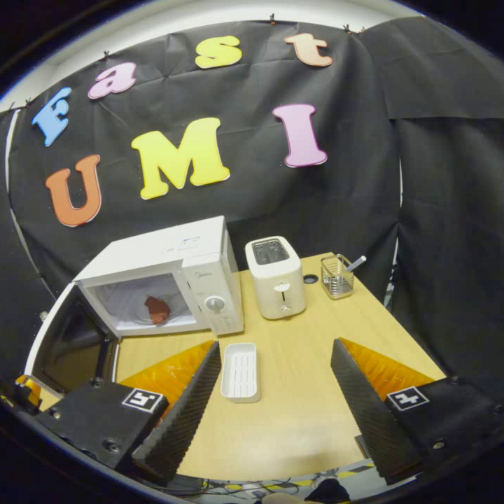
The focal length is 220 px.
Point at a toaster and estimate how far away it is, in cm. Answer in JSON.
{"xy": [276, 276], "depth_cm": 50.1}
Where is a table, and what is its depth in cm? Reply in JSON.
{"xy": [299, 413], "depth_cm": 31.1}
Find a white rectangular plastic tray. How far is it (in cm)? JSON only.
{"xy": [240, 370], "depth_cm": 42.0}
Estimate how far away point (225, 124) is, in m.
0.693
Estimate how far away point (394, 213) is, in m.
0.900
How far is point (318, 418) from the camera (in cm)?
29.1
